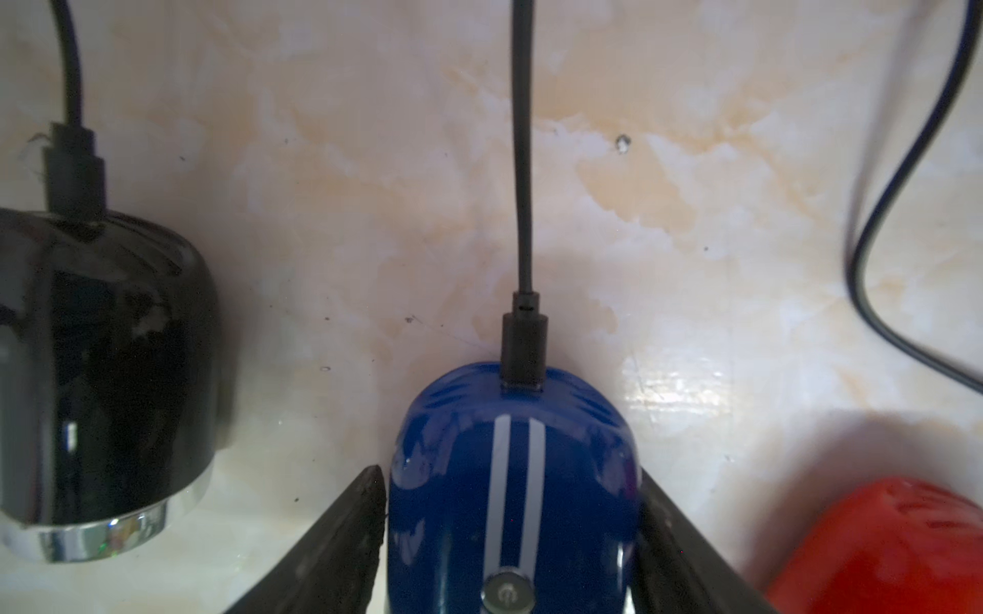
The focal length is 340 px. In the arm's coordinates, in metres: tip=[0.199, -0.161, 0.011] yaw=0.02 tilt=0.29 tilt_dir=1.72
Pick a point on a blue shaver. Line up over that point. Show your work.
Blue shaver: pixel (452, 510)
Where the gripper would land: (494, 489)
Error right in the image ≈ -0.007 m
Error up in the image ≈ 0.017 m (measured parallel to the ground, though from here the point appears below the landing spot)
Image right, in the arm's axes = (cos(yaw), sin(yaw)) = (cos(0.02), sin(0.02)) = (1.000, 0.020)
Image up, in the arm's axes = (-sin(yaw), cos(yaw)) = (-0.020, 1.000)
Move = error right · image right + error up · image up = -0.007 · (1.000, 0.020) + 0.017 · (-0.020, 1.000) = (-0.007, 0.017) m
Goal = tip + move = (0.199, -0.161) + (-0.007, 0.017) = (0.192, -0.144) m
Length of the move = √((-0.007)² + 0.017²) = 0.018 m
Lined up to begin with (within 0.02 m)? 0.018 < 0.02, so yes
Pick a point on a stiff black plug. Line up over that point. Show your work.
Stiff black plug: pixel (524, 346)
Where the gripper would land: (494, 489)
Error right in the image ≈ 0.008 m
Error up in the image ≈ 0.044 m
Image right, in the arm's axes = (cos(yaw), sin(yaw)) = (cos(0.02), sin(0.02)) = (1.000, 0.020)
Image up, in the arm's axes = (-sin(yaw), cos(yaw)) = (-0.020, 1.000)
Move = error right · image right + error up · image up = 0.008 · (1.000, 0.020) + 0.044 · (-0.020, 1.000) = (0.007, 0.044) m
Goal = tip + move = (0.199, -0.161) + (0.007, 0.044) = (0.206, -0.117) m
Length of the move = √(0.007² + 0.044²) = 0.045 m
Lined up to begin with (within 0.02 m)? 0.045 ≥ 0.02, so no
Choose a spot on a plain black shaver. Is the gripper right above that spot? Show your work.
Plain black shaver: pixel (101, 372)
Where the gripper would land: (494, 489)
Error right in the image ≈ -0.076 m
Error up in the image ≈ 0.042 m
Image right, in the arm's axes = (cos(yaw), sin(yaw)) = (cos(0.02), sin(0.02)) = (1.000, 0.020)
Image up, in the arm's axes = (-sin(yaw), cos(yaw)) = (-0.020, 1.000)
Move = error right · image right + error up · image up = -0.076 · (1.000, 0.020) + 0.042 · (-0.020, 1.000) = (-0.077, 0.040) m
Goal = tip + move = (0.199, -0.161) + (-0.077, 0.040) = (0.122, -0.121) m
Length of the move = √((-0.077)² + 0.040²) = 0.087 m
Lined up (within 0.02 m)? 0.087 ≥ 0.02, so no
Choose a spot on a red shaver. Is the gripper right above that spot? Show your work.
Red shaver: pixel (882, 547)
Where the gripper would land: (494, 489)
Error right in the image ≈ 0.088 m
Error up in the image ≈ 0.000 m
Image right, in the arm's axes = (cos(yaw), sin(yaw)) = (cos(0.02), sin(0.02)) = (1.000, 0.020)
Image up, in the arm's axes = (-sin(yaw), cos(yaw)) = (-0.020, 1.000)
Move = error right · image right + error up · image up = 0.088 · (1.000, 0.020) + 0.000 · (-0.020, 1.000) = (0.088, 0.002) m
Goal = tip + move = (0.199, -0.161) + (0.088, 0.002) = (0.287, -0.159) m
Length of the move = √(0.088² + 0.002²) = 0.088 m
Lined up (within 0.02 m)? 0.088 ≥ 0.02, so no
